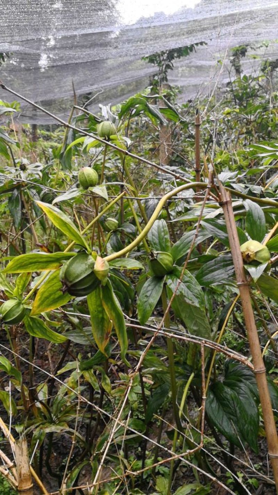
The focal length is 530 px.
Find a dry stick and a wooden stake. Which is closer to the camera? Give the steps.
Dry stick: pixel (167, 309), depth ≈ 61.1 cm
Wooden stake: pixel (197, 150), depth ≈ 95.4 cm
Comparison: 61.1 < 95.4
Closer: dry stick
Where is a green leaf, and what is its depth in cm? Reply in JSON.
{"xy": [246, 406], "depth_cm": 76.2}
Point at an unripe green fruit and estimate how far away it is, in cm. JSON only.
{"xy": [79, 275], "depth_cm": 56.5}
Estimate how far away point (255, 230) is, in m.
0.61
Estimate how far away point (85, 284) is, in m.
0.57
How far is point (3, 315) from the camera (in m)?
0.71
